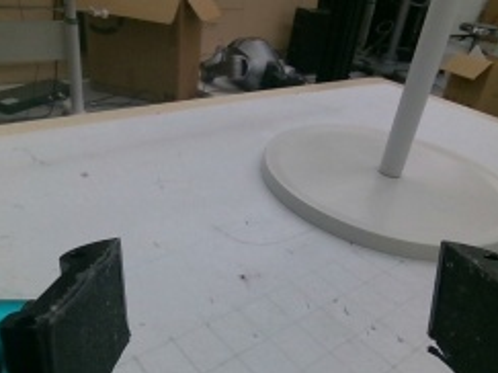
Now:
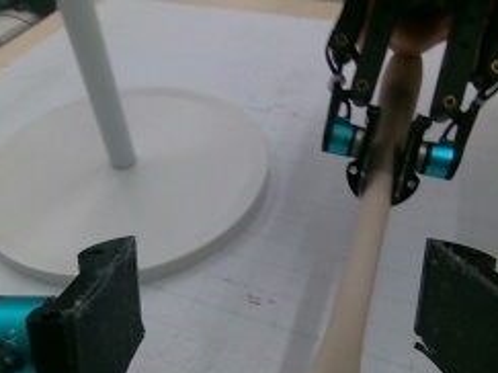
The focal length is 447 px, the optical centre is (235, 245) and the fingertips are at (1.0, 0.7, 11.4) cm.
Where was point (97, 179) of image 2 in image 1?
[365, 174]
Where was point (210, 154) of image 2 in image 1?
[467, 196]
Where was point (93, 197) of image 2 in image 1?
[358, 184]
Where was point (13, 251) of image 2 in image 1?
[290, 188]
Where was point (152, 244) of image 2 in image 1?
[404, 230]
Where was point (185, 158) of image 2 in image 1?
[444, 190]
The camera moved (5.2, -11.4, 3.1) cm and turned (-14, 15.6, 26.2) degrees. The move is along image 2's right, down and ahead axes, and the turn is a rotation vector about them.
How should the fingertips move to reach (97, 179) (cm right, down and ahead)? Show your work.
Match in image 1: (365, 174)
Lens distortion: small
Without the rotation = (365, 174) rotated by (14, -15.6, -26.2) degrees = (177, 36)
Parallax in y = 36 - 179 = -143 px
Pixels from centre = 36 - 245 = -209 px
Depth = (focal length · move down - pixels from centre · move ahead) / parallax = (447 · (-11.4) - (-209) · 3.1) / (-143) = (-5095.8 - (-647.9)) / (-143) = -4447.9 / (-143) = 31.1 cm
Right of the camera = (x - centre x) · depth / focal length = (97 - 235) · 31.1 / 447 = -9.6 cm
Down from the camera = (y - centre y) · depth / focal length = (179 - 245) · 31.1 / 447 = -4.6 cm
From the fingertips = (right, down, depth) - fingertips = (-9.6, -4.6, 31.1) - (1.0, 0.7, 11.4) = (-10.6, -5.3, 19.7) cm
Between the fingers? no
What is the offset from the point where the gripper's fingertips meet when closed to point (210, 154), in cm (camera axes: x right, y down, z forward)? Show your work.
Match in image 1: (467, 196)
Lens distortion: small
Without the rotation = (467, 196) rotated by (14, -15.6, -26.2) degrees = (276, 21)
Parallax in y = 21 - 154 = -133 px
Pixels from centre = 21 - 245 = -224 px
Depth = (focal length · move down - pixels from centre · move ahead) / parallax = (447 · (-11.4) - (-224) · 3.1) / (-133) = (-5095.8 - (-694.4)) / (-133) = -4401.4 / (-133) = 33.1 cm
Right of the camera = (x - centre x) · depth / focal length = (210 - 235) · 33.1 / 447 = -1.9 cm
Down from the camera = (y - centre y) · depth / focal length = (154 - 245) · 33.1 / 447 = -6.7 cm
From the fingertips = (right, down, depth) - fingertips = (-1.9, -6.7, 33.1) - (1.0, 0.7, 11.4) = (-2.9, -7.4, 21.7) cm
Between the fingers? no
